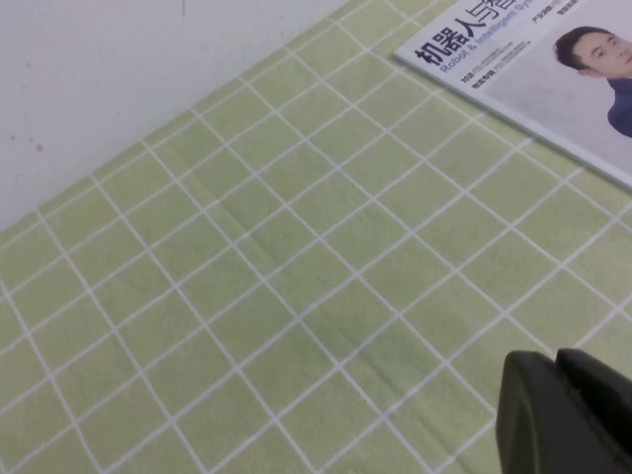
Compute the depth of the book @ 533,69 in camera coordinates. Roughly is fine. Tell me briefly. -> Seen from the camera, the book @ 533,69 lies at a depth of 50 centimetres.
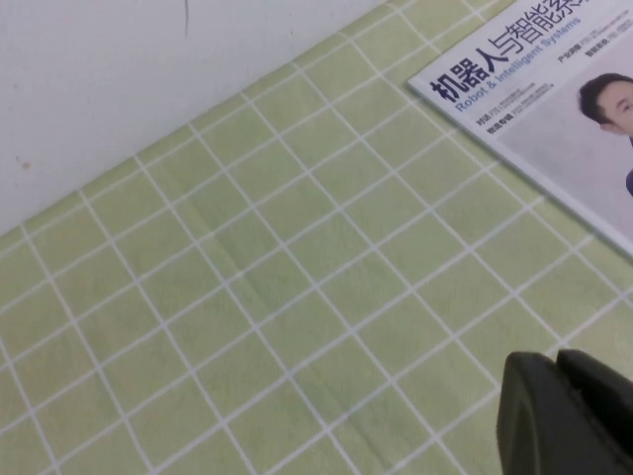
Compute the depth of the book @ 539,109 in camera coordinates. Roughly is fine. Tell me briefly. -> Seen from the camera, the book @ 539,109 lies at a depth of 48 centimetres.
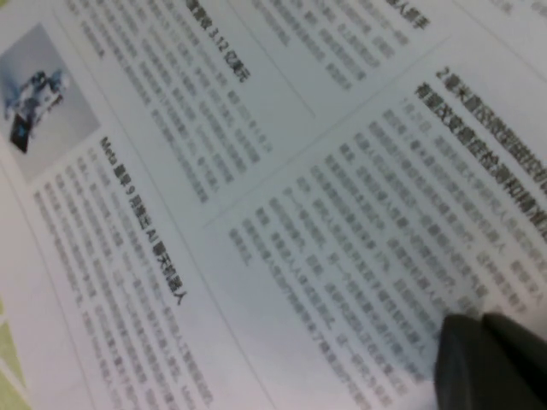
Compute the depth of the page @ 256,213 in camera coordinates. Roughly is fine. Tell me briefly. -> Seen from the camera, the page @ 256,213 lies at a depth of 15 centimetres.
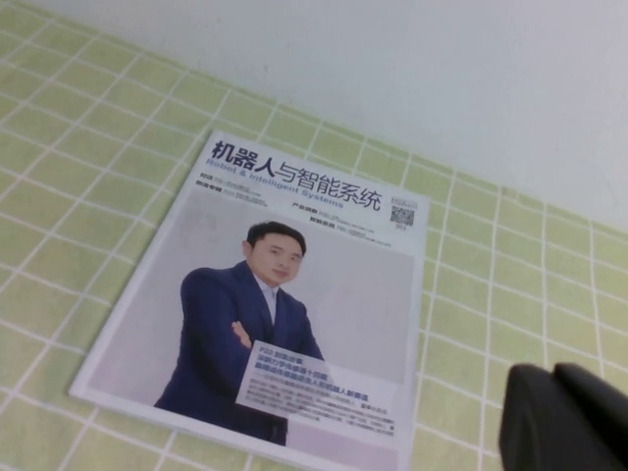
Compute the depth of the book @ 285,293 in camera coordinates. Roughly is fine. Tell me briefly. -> Seen from the camera, the book @ 285,293 lies at a depth of 45 centimetres.
